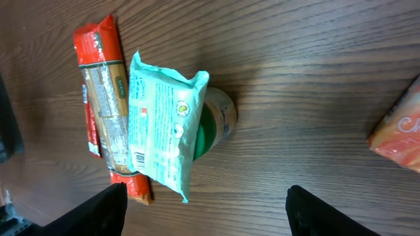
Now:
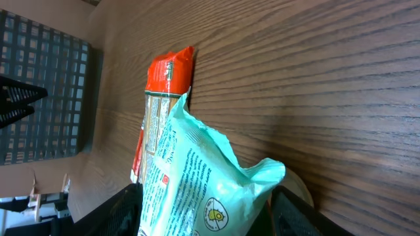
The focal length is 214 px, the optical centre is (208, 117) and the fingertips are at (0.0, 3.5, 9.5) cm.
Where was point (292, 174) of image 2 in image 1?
[218, 90]
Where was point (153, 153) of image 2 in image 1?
[110, 115]
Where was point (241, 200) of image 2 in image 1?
[193, 96]
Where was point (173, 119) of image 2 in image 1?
[136, 71]
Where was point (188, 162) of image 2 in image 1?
[157, 91]
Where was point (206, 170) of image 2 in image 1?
[170, 89]
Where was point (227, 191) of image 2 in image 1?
[185, 93]
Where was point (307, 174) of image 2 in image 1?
[226, 87]
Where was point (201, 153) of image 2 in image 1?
[164, 82]
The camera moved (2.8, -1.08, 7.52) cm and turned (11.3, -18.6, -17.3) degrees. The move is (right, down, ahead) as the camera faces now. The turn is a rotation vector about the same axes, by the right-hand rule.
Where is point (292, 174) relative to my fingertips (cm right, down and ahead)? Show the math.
In image 1: (218, 90)
Lens distortion: small
Corrected for the turn = (218, 90) rotated by (-11.3, 18.6, 17.3) degrees = (292, 147)
Disparity in y = 147 - 174 = -27 px
Pixels from centre = 147 - 117 = 30 px
Depth = (focal length * move down - pixels from centre * move ahead) / disparity = (214 * (-1.08) - 30 * 7.52) / (-27) = (-231.12 - 225.6) / (-27) = -456.72 / (-27) = 16.9 cm
Right of the camera = (x - centre x) * depth / focal length = (292 - 208) * 16.9 / 214 = 6.6 cm
Down from the camera = (y - centre y) * depth / focal length = (174 - 117) * 16.9 / 214 = 4.5 cm
Offset = (right, down, depth) - fingertips = (6.6, 4.5, 16.9) - (0.0, 3.5, 9.5) = (6.6, 1.0, 7.4) cm
Between the fingers? no
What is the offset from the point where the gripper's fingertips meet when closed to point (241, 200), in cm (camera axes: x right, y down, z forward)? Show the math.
In image 1: (193, 96)
Lens distortion: small
Corrected for the turn = (193, 96) rotated by (-11.3, 18.6, 17.3) degrees = (264, 145)
Disparity in y = 145 - 200 = -55 px
Pixels from centre = 145 - 117 = 28 px
Depth = (focal length * move down - pixels from centre * move ahead) / disparity = (214 * (-1.08) - 28 * 7.52) / (-55) = (-231.12 - 210.56) / (-55) = -441.68 / (-55) = 8.0 cm
Right of the camera = (x - centre x) * depth / focal length = (241 - 208) * 8.0 / 214 = 1.2 cm
Down from the camera = (y - centre y) * depth / focal length = (200 - 117) * 8.0 / 214 = 3.1 cm
Offset = (right, down, depth) - fingertips = (1.2, 3.1, 8.0) - (0.0, 3.5, 9.5) = (1.2, -0.4, -1.5) cm
Between the fingers? yes
